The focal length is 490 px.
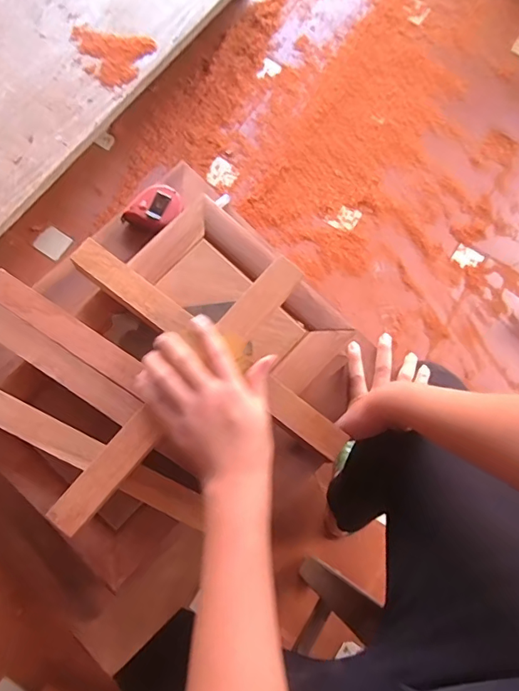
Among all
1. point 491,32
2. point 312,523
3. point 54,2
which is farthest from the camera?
point 491,32

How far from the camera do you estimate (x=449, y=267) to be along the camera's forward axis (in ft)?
4.003

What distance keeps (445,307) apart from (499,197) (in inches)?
12.51

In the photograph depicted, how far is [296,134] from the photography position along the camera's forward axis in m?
1.249

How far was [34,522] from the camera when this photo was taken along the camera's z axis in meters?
0.506

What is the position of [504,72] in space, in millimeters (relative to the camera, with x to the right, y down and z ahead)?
(626, -701, 1390)

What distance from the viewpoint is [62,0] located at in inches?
45.81

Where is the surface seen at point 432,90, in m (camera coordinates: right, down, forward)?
(0.427, -0.632, 1.323)

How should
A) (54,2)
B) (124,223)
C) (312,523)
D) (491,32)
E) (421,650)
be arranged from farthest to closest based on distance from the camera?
1. (491,32)
2. (54,2)
3. (312,523)
4. (124,223)
5. (421,650)

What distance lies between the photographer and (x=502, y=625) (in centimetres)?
39.5

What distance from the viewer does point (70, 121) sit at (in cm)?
106.7

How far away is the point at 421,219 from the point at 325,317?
2.605ft

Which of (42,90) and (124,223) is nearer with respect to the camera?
(124,223)

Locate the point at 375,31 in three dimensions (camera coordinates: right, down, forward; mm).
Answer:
(289, -795, 1347)

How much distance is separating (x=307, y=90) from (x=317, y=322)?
0.970 meters

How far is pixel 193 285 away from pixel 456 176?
974 mm

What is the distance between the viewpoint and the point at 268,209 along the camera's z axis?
1.193 meters

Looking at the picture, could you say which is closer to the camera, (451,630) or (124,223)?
(451,630)

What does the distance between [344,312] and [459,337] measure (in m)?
0.272

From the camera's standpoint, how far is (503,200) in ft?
4.184

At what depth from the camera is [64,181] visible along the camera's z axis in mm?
1172

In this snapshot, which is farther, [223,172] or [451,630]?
[223,172]

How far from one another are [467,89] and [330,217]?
1.677 feet
